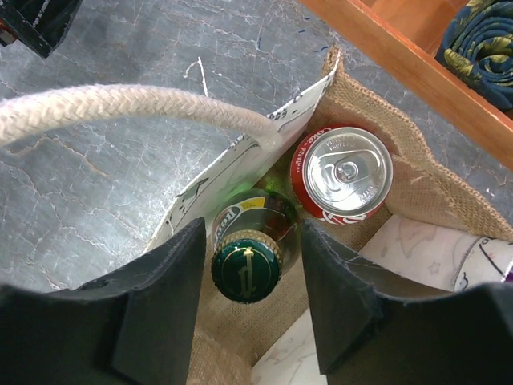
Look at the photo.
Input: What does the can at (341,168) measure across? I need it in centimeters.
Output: roughly 6 cm
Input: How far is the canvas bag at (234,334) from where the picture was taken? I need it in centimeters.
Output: roughly 30 cm
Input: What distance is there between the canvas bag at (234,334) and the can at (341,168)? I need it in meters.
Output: roughly 0.20 m
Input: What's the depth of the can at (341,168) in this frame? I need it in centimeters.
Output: roughly 19 cm
